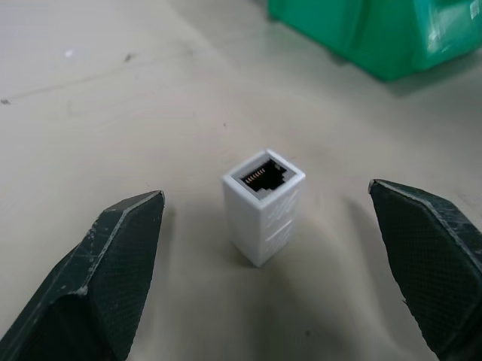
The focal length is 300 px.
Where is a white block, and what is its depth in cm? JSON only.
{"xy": [261, 188], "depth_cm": 9.2}
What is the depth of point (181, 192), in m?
0.123
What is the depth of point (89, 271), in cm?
5.8
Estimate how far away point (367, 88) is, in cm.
17.5
